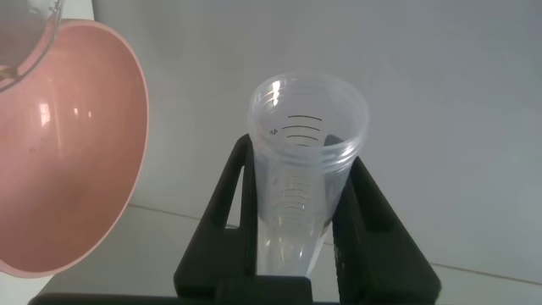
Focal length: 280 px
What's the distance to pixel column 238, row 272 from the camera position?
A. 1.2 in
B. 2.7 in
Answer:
B
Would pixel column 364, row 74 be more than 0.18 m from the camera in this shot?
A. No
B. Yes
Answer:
B
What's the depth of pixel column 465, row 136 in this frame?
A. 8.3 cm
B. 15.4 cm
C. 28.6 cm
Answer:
C
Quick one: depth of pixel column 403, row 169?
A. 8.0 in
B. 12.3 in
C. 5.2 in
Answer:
B
